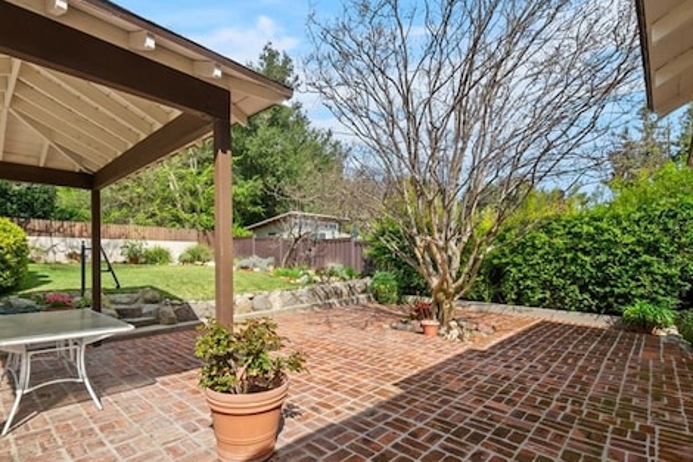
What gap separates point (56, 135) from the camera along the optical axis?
15.6 ft

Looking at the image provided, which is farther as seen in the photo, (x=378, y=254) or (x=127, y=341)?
(x=378, y=254)

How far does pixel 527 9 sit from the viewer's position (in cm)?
579

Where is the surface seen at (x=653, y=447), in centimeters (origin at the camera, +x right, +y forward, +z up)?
(231, 292, -164)

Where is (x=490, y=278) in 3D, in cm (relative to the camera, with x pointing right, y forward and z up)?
(333, 910, -113)

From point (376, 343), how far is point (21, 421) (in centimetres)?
443

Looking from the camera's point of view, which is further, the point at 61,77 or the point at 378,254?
the point at 378,254

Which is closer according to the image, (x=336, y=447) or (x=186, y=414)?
(x=336, y=447)

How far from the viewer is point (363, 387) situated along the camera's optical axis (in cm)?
404

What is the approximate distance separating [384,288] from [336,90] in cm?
514

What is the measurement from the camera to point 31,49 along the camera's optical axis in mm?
2188

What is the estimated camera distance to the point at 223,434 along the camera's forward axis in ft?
8.28

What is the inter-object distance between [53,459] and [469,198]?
6.25 m

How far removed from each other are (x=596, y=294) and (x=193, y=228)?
1568 cm

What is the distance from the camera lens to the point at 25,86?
3.71 metres

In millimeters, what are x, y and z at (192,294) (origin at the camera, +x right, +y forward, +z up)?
(-3360, 8079, -1388)

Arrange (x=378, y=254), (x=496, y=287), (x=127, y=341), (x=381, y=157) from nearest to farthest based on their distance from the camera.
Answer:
(x=127, y=341) < (x=381, y=157) < (x=496, y=287) < (x=378, y=254)

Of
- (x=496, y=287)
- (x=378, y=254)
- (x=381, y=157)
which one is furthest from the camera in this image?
(x=378, y=254)

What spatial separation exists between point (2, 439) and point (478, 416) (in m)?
3.88

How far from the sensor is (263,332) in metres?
2.75

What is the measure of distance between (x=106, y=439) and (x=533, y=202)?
8243 mm

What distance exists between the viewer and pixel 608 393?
4.03 m

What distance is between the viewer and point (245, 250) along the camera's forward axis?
52.0 ft
